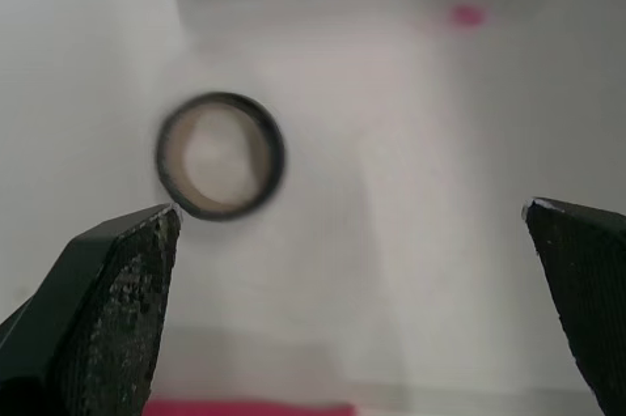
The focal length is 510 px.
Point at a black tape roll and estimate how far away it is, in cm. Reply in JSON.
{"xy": [259, 127], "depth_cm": 15.9}
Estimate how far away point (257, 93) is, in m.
0.16
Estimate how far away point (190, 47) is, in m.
0.16
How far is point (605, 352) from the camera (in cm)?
7.8
